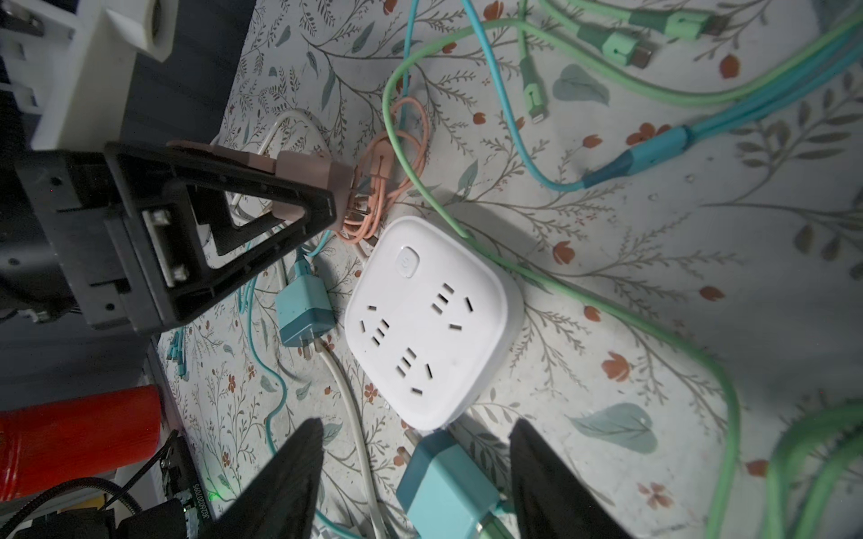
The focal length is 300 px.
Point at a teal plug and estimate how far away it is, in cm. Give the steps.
Pixel: (304, 309)
Edges: (275, 305), (325, 291)
Apparent span = sqrt((325 - 275)**2 + (305 - 291)**2) = 52 px
Physical span ~ 4.3 cm
Distance = focal length * physical span / apparent span = 300 * 4.3 / 52 = 24.8 cm
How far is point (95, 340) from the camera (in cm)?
48.8
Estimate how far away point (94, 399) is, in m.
0.440
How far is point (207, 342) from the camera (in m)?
0.397
